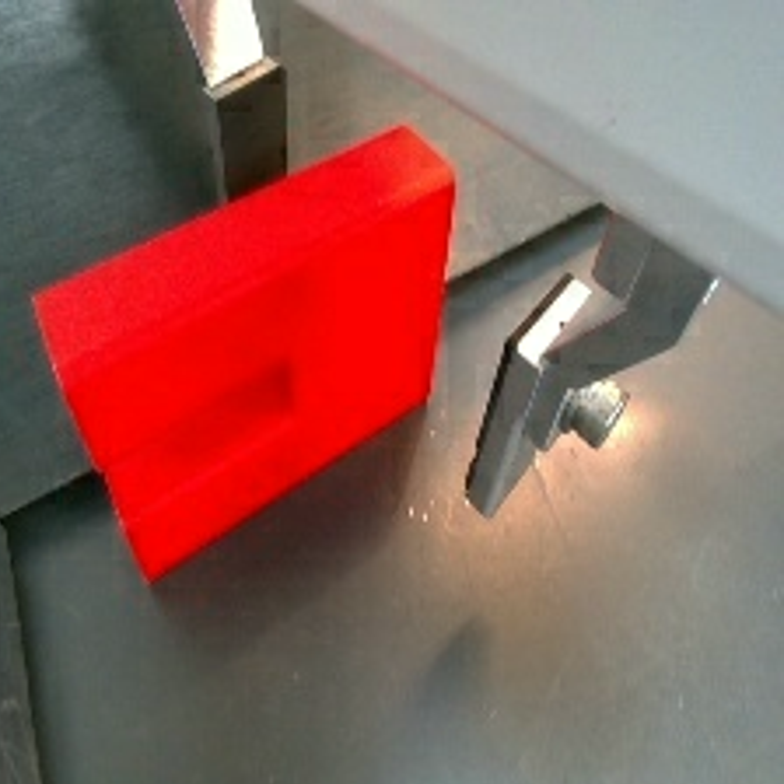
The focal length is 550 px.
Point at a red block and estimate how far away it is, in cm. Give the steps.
Position in the image: (225, 358)
Edge pixels: (86, 439), (441, 273)
Size in the image = √((441 − 86)² + (439 − 273)²) = 392 px
Physical size ≈ 9.8 cm
Distance = focal length × physical size ÷ size in the image = 550 × 9.8 ÷ 392 = 13.8 cm
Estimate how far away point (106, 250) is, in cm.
16.2
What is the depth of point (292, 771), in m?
0.130
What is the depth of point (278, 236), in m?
0.127
